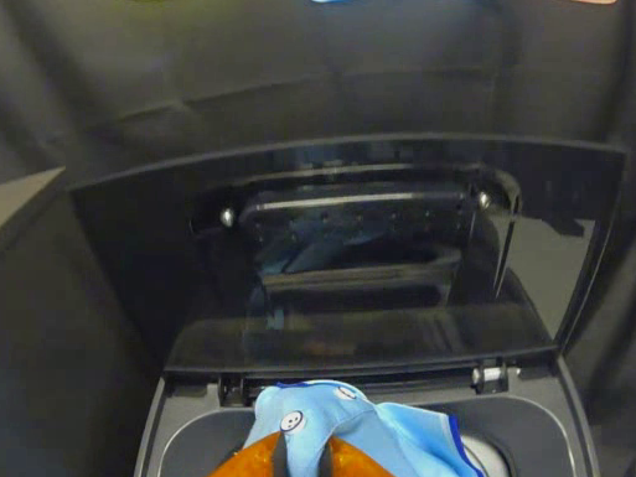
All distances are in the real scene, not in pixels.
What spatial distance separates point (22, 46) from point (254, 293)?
2.722ft

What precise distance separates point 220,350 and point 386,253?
0.542 feet

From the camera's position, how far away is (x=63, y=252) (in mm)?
266

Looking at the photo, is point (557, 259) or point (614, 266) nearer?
point (557, 259)

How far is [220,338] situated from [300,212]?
0.145 m

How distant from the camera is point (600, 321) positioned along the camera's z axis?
0.928 meters

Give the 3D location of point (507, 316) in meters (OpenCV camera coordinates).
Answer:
(0.142, 0.064, 0.274)

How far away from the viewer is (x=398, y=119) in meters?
0.735

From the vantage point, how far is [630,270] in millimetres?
839

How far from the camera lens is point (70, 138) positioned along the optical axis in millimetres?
723

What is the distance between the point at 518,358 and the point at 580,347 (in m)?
0.961

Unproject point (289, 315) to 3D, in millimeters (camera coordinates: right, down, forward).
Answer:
(-20, 63, 285)

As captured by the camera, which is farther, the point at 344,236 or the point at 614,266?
the point at 614,266

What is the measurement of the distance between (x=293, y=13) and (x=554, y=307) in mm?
680

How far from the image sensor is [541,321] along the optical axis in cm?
27.6

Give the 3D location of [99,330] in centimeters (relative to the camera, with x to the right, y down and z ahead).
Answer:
(-17.9, 8.2, 29.0)

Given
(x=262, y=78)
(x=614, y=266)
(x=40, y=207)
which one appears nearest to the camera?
(x=40, y=207)

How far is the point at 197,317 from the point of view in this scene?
0.956 feet

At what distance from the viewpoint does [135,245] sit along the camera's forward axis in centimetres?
25.4

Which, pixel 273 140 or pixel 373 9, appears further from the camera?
pixel 273 140

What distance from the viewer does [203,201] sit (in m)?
0.235

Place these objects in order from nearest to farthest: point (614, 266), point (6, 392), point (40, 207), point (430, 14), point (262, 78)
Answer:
point (6, 392), point (40, 207), point (430, 14), point (262, 78), point (614, 266)

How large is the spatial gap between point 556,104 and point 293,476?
2.770 ft
